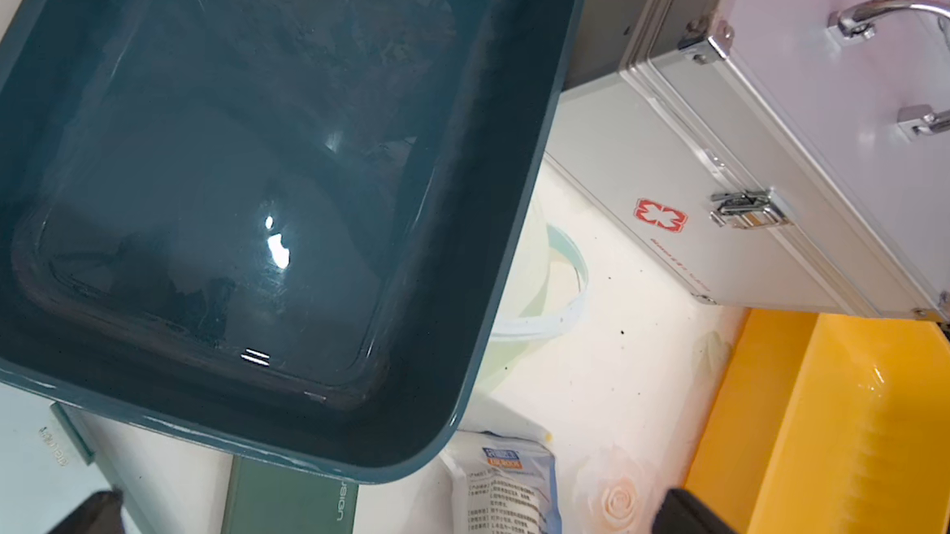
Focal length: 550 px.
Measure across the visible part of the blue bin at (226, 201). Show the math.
True size ≈ 25.4 cm
Edge pixels: (23, 2), (536, 169)
Apparent size = √((536 − 23)² + (169 − 2)²) = 539 px
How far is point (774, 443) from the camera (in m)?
0.395
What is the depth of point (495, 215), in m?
0.322
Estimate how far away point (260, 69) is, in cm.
31.9
